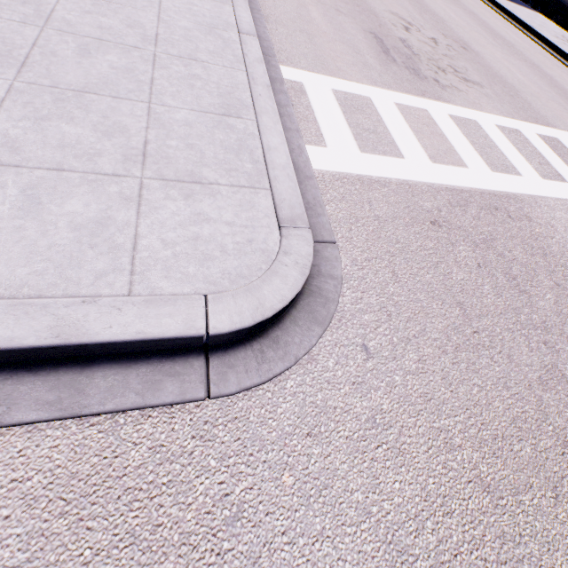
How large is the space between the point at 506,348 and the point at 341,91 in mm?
5053

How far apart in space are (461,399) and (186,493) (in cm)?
244

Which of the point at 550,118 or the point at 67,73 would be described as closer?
the point at 67,73

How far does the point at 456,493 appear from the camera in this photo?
7.24 feet

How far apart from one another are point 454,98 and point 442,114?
1291 millimetres

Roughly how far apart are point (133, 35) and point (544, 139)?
898 cm

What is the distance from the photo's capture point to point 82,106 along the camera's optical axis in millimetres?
2939

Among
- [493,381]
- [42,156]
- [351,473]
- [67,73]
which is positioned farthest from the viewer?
[67,73]

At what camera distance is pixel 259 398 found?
7.16ft

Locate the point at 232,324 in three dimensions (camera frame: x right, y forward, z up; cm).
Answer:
(-39, 213, -30)

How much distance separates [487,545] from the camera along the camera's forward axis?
6.82ft

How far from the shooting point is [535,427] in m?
2.70

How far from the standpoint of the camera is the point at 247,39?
4.76 meters

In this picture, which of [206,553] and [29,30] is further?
[29,30]

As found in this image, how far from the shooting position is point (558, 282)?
4012 mm

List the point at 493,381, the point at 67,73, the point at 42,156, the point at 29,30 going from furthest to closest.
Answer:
the point at 29,30
the point at 67,73
the point at 493,381
the point at 42,156

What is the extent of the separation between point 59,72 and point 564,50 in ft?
66.5

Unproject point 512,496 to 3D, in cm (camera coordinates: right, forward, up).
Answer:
(186, 231, -173)

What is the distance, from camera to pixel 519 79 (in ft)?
30.7

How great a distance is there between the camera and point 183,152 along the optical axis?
298 cm

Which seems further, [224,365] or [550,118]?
[550,118]

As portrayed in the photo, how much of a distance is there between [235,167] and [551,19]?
3470cm

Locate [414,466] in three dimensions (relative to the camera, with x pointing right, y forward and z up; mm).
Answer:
(1019, 2227, -1430)
